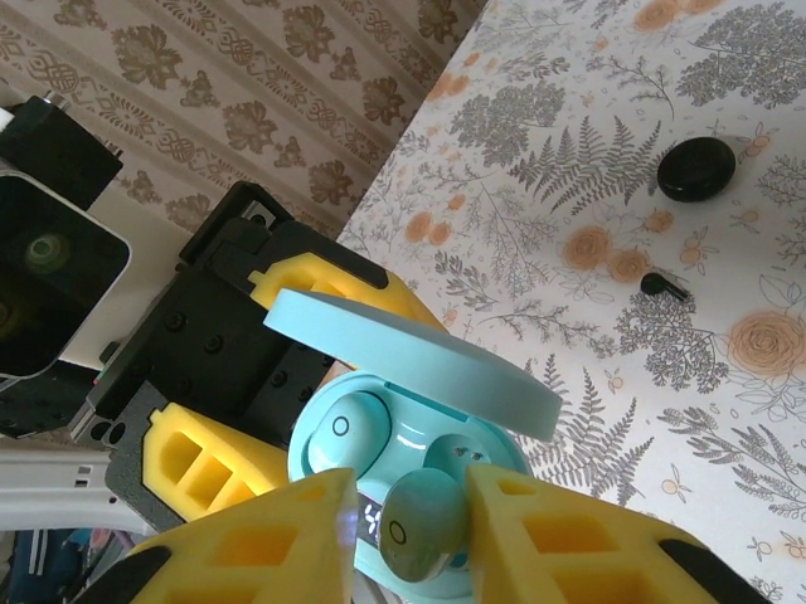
If the picture were mirrored horizontally, on which side of the black round disc near column 695, row 170 would the earbud near column 426, row 510 show up, left or right?
A: right B: left
A: right
After a quarter turn clockwise of the image, which of the black round disc near column 695, row 170 or the earbud near column 426, row 510 lies closer to the right edge?
A: the earbud B: the black round disc
B: the black round disc
If a pointer landed on the black round disc near column 695, row 170 when it was meant for the earbud near column 426, row 510, which direction would correct it, right or left?
A: right B: left
B: left
